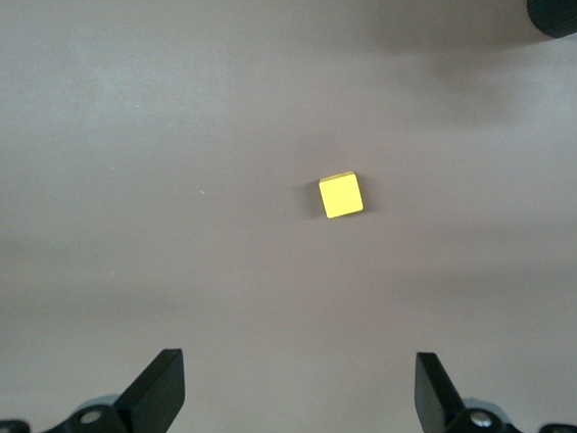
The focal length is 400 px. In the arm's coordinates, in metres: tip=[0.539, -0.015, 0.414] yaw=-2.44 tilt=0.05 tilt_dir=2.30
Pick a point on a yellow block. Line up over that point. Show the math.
Yellow block: at (339, 190)
Where the gripper would land: (318, 210)
Gap right in the image ≈ 0.028 m
Gap up in the image ≈ 0.035 m
Image right, in the arm's axes = (cos(yaw), sin(yaw)) = (cos(-2.44), sin(-2.44)) = (-0.764, -0.645)
Image up, in the arm's axes = (-sin(yaw), cos(yaw)) = (0.645, -0.764)
Move = gap right × image right + gap up × image up = 0.028 × (-0.764, -0.645) + 0.035 × (0.645, -0.764) = (0.001, -0.045) m
Target = tip + move = (0.539, -0.015) + (0.001, -0.045) = (0.540, -0.060) m
Distance to move = √(0.001² + (-0.045)²) = 0.045 m
Lined up before moving (within 0.02 m)? 0.045 ≥ 0.02, so no
